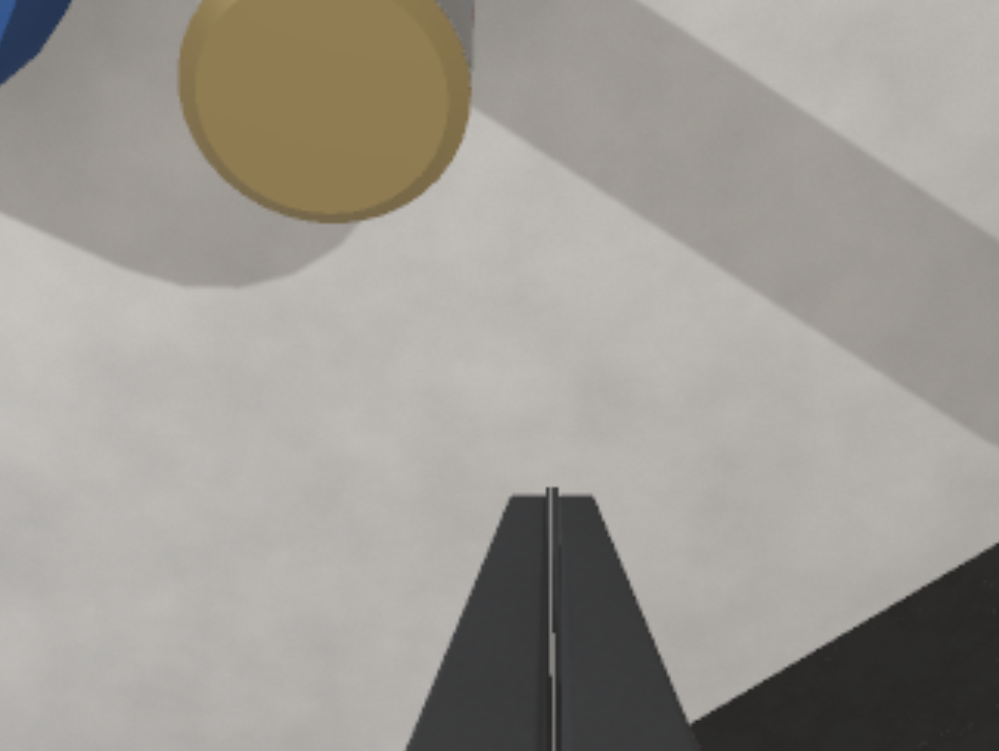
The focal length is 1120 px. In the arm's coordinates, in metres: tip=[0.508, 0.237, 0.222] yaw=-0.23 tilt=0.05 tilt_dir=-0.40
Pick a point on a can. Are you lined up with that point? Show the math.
Can: at (339, 44)
Going straight down, the gripper lands at: (510, 3)
Gap right in the image ~ -0.032 m
Gap up in the image ~ 0.027 m, after correcting for the viewing angle (in raw pixels, the point is below the landing spot)
Image right, in the arm's axes = (cos(yaw), sin(yaw)) = (cos(-0.23), sin(-0.23)) = (0.974, -0.228)
Image up, in the arm's axes = (-sin(yaw), cos(yaw)) = (0.228, 0.974)
Move = gap right * image right + gap up * image up = -0.032 * (0.974, -0.228) + 0.027 * (0.228, 0.974) = (-0.025, 0.034) m
New position = tip + move = (0.508, 0.237) + (-0.025, 0.034) = (0.483, 0.271) m
Length of the move = sqrt((-0.025)**2 + 0.034**2) = 0.042 m
Lined up (within 0.02 m)? 0.042 >= 0.02, so no
